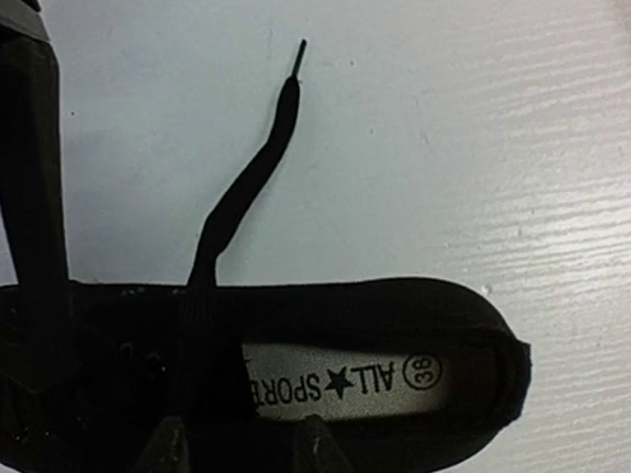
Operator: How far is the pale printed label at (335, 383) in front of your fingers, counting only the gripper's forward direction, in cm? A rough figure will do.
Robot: About 5 centimeters.
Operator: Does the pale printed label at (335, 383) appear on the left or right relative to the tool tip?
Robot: Right.
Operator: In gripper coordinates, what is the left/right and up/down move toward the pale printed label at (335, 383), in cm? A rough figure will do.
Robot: 3 centimeters to the right, then 4 centimeters down.
